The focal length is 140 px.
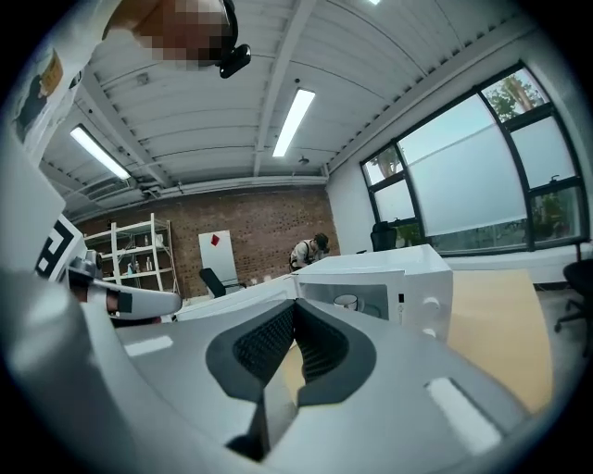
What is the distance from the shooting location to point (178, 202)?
93.12 inches

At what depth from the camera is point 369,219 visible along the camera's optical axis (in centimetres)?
264.8

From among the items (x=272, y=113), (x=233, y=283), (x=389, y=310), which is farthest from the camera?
(x=233, y=283)

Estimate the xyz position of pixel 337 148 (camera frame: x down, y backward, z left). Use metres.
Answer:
(-1.801, -2.598, -0.844)

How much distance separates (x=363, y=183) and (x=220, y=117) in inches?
106.83

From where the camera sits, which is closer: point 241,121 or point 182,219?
point 241,121

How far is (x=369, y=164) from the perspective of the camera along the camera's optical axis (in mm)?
2489

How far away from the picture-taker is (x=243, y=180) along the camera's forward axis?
2.570m

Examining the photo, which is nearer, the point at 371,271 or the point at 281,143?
the point at 371,271

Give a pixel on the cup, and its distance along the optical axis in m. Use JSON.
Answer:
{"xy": [346, 303], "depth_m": 0.398}

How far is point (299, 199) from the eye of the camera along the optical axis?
3.313 metres

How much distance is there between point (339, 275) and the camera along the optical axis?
0.359 m

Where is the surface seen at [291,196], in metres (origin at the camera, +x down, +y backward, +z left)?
(-0.901, -3.249, 0.141)

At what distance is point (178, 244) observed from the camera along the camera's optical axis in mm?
2283

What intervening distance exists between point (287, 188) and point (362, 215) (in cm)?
181.4

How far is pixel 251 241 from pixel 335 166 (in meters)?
2.499

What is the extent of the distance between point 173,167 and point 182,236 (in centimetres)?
134.4

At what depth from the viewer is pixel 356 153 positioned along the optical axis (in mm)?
2543
